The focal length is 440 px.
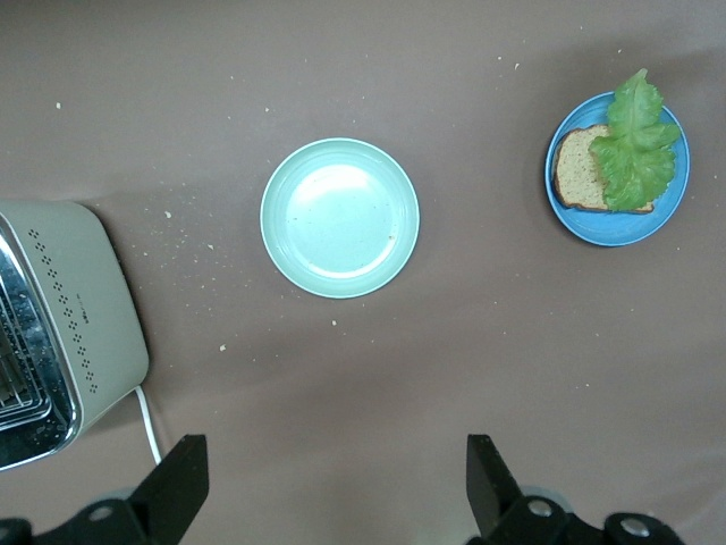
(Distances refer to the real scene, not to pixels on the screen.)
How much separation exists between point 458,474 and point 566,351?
236 mm

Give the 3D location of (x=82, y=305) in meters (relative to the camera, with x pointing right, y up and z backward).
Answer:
(-0.289, -0.029, -0.443)

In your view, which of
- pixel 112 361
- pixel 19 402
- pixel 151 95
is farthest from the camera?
pixel 151 95

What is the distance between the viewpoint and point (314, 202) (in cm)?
56.1

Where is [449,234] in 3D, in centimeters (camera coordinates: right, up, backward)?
(11.1, 5.7, -58.9)

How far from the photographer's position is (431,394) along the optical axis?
0.618m

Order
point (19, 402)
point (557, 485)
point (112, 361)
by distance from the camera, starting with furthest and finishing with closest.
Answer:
point (557, 485), point (112, 361), point (19, 402)

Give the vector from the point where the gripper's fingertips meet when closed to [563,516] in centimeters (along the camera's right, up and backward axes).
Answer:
(5.6, 0.7, 6.3)

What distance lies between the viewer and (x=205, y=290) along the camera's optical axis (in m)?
0.570

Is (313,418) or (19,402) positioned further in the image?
(313,418)

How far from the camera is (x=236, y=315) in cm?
57.8

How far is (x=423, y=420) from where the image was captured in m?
0.622

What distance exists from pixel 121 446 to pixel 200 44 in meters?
0.530

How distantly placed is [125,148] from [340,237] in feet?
0.943

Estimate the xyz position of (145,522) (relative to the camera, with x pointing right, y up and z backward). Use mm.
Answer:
(-56, -62, -110)

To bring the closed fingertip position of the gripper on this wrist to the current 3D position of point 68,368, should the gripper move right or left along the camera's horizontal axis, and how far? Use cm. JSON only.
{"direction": "left", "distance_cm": 26.5}

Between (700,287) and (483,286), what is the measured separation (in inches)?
12.76

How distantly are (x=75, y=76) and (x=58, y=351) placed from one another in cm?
34.0

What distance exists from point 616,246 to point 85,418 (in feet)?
2.145

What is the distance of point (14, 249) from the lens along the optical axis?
0.379 metres

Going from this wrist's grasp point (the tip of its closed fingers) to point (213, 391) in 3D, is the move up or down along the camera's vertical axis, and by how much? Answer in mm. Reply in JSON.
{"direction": "down", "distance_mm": 91}

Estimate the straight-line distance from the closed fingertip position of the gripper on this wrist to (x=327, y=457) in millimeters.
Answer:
493

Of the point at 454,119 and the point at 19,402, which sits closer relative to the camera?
the point at 19,402

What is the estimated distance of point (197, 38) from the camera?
1.733 feet

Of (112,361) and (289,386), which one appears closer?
(112,361)

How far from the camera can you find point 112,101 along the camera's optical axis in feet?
1.737

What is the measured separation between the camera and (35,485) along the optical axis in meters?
0.585
